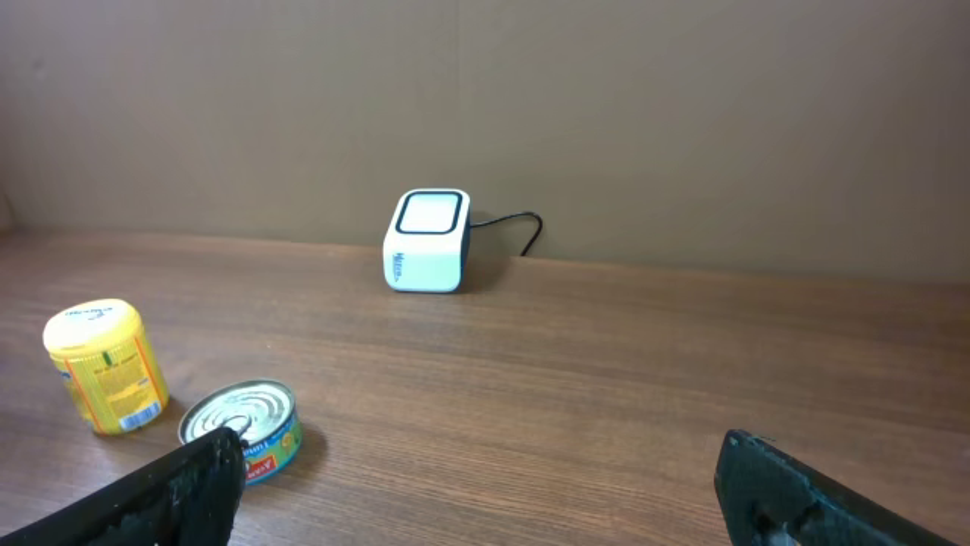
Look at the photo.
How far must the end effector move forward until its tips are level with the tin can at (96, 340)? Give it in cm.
Close to 21cm.
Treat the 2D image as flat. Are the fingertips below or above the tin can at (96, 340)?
In the 2D image, the fingertips are below the tin can at (96, 340).
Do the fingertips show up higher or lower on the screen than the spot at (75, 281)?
In the image, the fingertips appear lower than the spot at (75, 281).
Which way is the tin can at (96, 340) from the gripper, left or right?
For the tin can at (96, 340), it's left.
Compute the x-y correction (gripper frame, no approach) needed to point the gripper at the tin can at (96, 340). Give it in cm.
It's 27cm to the left and 11cm down.
